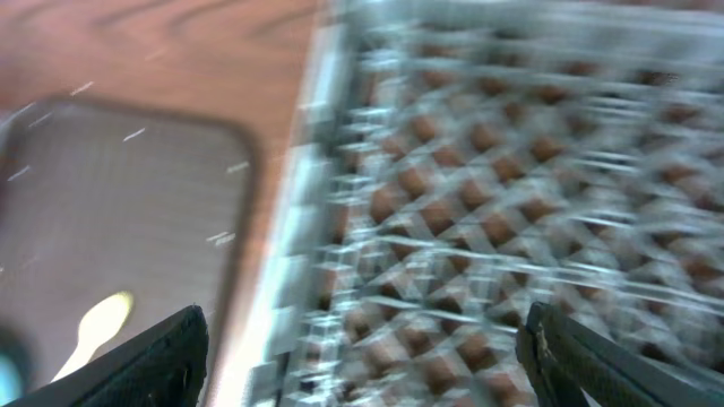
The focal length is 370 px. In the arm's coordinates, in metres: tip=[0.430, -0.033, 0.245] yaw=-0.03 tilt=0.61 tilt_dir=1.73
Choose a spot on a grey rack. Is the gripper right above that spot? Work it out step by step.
Grey rack: at (510, 170)
Going straight down, the gripper lands at: (395, 284)
Error right in the picture ≈ 0.105 m
Error up in the picture ≈ 0.102 m
Picture right, in the arm's axes = (cos(yaw), sin(yaw)) = (cos(-0.03), sin(-0.03)) = (1.000, -0.030)
Picture up, in the arm's axes = (-sin(yaw), cos(yaw)) = (0.030, 1.000)
Move = error right × picture right + error up × picture up = 0.105 × (1.000, -0.030) + 0.102 × (0.030, 1.000) = (0.108, 0.099) m
New position = tip + move = (0.430, -0.033) + (0.108, 0.099) = (0.538, 0.066) m
Distance to move = √(0.108² + 0.099²) = 0.147 m
Lined up (within 0.02 m)? 0.147 ≥ 0.02, so no
